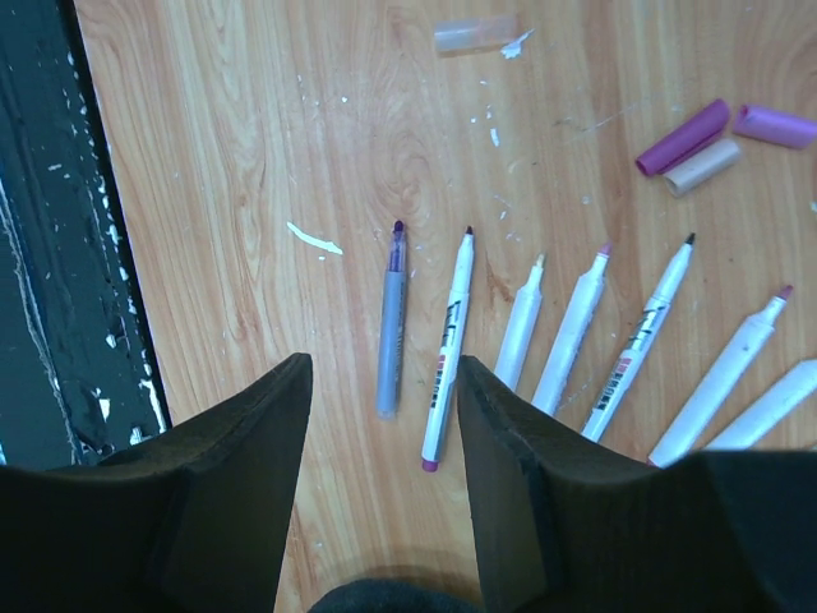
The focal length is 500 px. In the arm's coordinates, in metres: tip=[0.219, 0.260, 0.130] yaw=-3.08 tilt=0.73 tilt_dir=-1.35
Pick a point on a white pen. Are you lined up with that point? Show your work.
White pen: pixel (461, 286)
Where the gripper would land if it went straight down: (421, 307)
Offset right in the picture: about 0.021 m
Offset up in the picture: about 0.013 m
Picture right, in the arm's axes = (cos(yaw), sin(yaw)) = (cos(-3.08), sin(-3.08)) = (-0.998, -0.062)
Picture up, in the arm's axes = (-sin(yaw), cos(yaw)) = (0.062, -0.998)
Move = offset right * picture right + offset up * picture up = 0.021 * (-0.998, -0.062) + 0.013 * (0.062, -0.998) = (-0.020, -0.014) m
Goal = tip + move = (0.219, 0.260) + (-0.020, -0.014) = (0.199, 0.246) m
Length of the move = sqrt((-0.020)^2 + (-0.014)^2) = 0.024 m
Lined up (within 0.02 m)? 0.024 >= 0.02, so no
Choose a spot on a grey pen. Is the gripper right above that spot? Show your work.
Grey pen: pixel (392, 316)
Where the gripper would land if it went straight down: (421, 307)
Offset right in the picture: about -0.014 m
Offset up in the picture: about -0.004 m
Picture right, in the arm's axes = (cos(yaw), sin(yaw)) = (cos(-3.08), sin(-3.08)) = (-0.998, -0.062)
Picture up, in the arm's axes = (-sin(yaw), cos(yaw)) = (0.062, -0.998)
Move = offset right * picture right + offset up * picture up = -0.014 * (-0.998, -0.062) + (-0.004) * (0.062, -0.998) = (0.014, 0.005) m
Goal = tip + move = (0.219, 0.260) + (0.014, 0.005) = (0.233, 0.265) m
Length of the move = sqrt(0.014^2 + 0.005^2) = 0.015 m
Lined up (within 0.02 m)? 0.015 < 0.02, so yes
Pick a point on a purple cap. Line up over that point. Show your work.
Purple cap: pixel (702, 130)
Where the gripper would land if it went straight down: (421, 307)
Offset right in the picture: about 0.127 m
Offset up in the picture: about 0.085 m
Picture right, in the arm's axes = (cos(yaw), sin(yaw)) = (cos(-3.08), sin(-3.08)) = (-0.998, -0.062)
Picture up, in the arm's axes = (-sin(yaw), cos(yaw)) = (0.062, -0.998)
Move = offset right * picture right + offset up * picture up = 0.127 * (-0.998, -0.062) + 0.085 * (0.062, -0.998) = (-0.121, -0.093) m
Goal = tip + move = (0.219, 0.260) + (-0.121, -0.093) = (0.098, 0.167) m
Length of the move = sqrt((-0.121)^2 + (-0.093)^2) = 0.153 m
Lined up before the move (within 0.02 m)? 0.153 >= 0.02, so no
